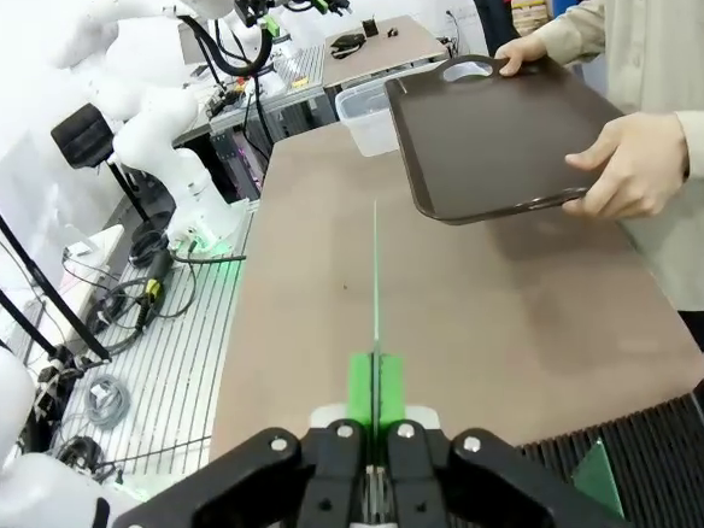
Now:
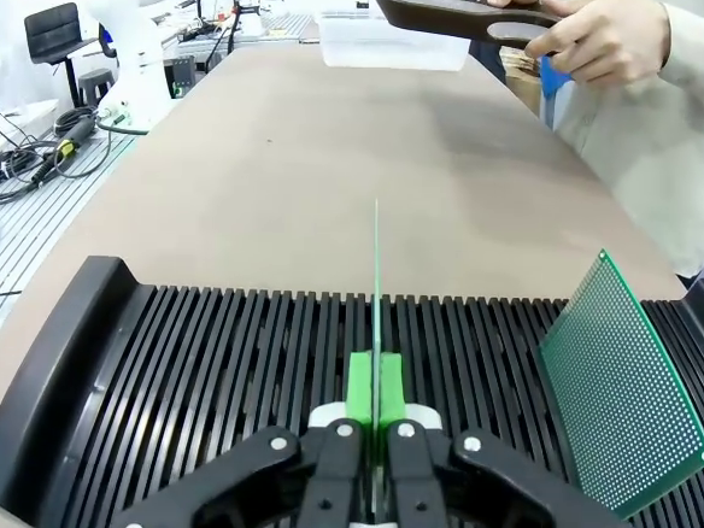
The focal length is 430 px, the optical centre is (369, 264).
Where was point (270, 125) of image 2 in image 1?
[340, 265]
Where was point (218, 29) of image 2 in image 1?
[242, 96]
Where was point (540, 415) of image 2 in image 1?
hidden
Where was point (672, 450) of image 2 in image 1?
out of view
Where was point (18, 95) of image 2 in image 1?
[70, 200]
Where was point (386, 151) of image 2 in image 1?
[445, 277]
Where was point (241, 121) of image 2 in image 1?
[313, 263]
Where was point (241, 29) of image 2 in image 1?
[264, 91]
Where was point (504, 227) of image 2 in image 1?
[551, 347]
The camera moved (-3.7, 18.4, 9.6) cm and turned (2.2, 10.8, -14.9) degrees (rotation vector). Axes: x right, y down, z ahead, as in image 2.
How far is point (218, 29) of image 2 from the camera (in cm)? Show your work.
Match in image 1: (242, 96)
Lens distortion: too large to triangulate
Depth ≈ 177.8 cm
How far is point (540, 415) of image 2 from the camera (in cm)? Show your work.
Match in image 1: hidden, so can't triangulate
Depth ≈ 20.9 cm
